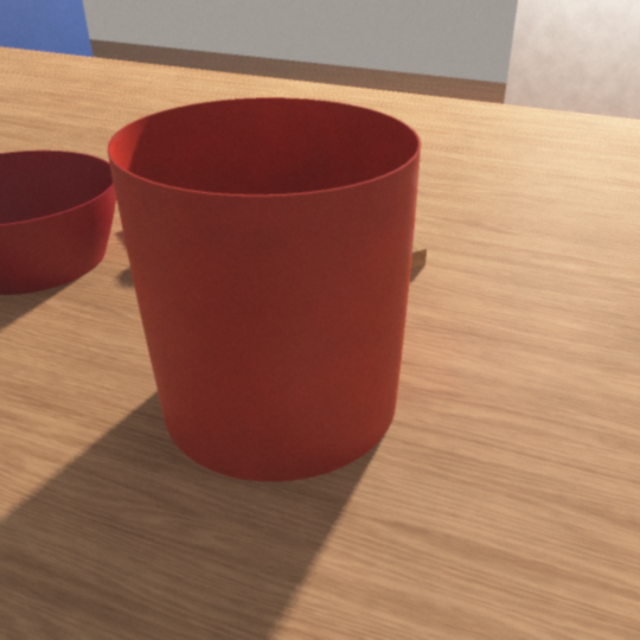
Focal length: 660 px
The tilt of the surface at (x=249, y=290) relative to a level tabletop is 89°.
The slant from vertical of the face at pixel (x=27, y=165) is 14°.
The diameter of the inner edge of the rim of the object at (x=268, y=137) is 13.7 cm.
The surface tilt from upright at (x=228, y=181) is 1°.
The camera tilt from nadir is 57°.
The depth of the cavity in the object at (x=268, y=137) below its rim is 14.6 cm.
